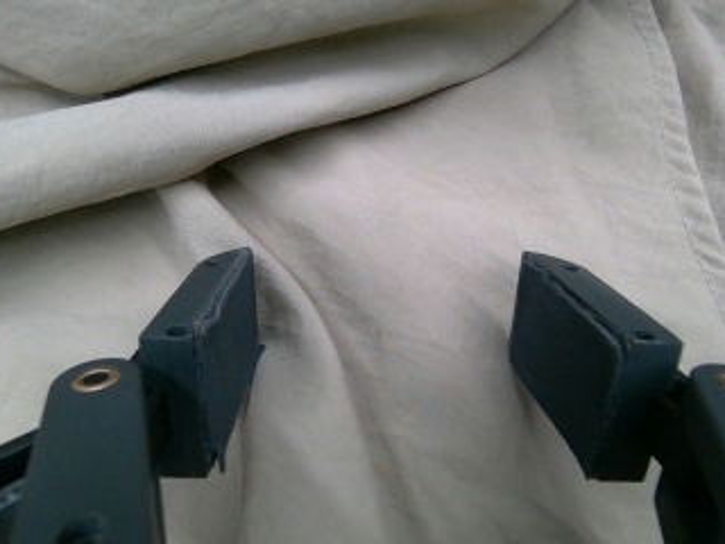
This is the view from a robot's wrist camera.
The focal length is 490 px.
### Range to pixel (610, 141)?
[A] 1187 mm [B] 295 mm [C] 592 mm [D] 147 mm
[D]

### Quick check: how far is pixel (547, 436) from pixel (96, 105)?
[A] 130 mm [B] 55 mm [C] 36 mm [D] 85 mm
[A]

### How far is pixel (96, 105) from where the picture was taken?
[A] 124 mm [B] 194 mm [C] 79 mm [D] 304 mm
[A]

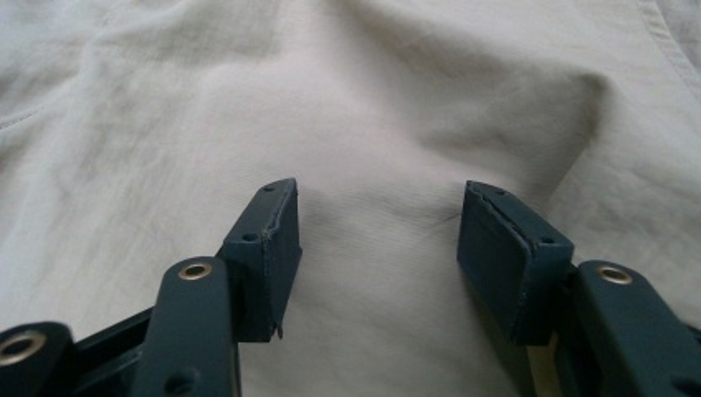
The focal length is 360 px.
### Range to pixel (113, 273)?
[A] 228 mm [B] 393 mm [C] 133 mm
[C]

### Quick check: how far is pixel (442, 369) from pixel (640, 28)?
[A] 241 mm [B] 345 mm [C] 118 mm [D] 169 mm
[D]

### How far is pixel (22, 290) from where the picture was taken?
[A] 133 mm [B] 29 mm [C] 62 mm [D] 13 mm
[A]

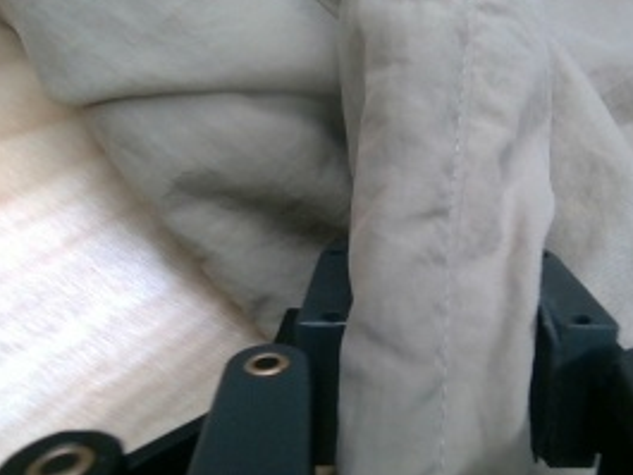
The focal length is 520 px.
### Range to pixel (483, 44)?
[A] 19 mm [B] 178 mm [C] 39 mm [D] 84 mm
[D]

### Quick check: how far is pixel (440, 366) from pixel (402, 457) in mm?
14 mm.

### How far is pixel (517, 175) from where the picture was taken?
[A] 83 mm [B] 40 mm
[A]

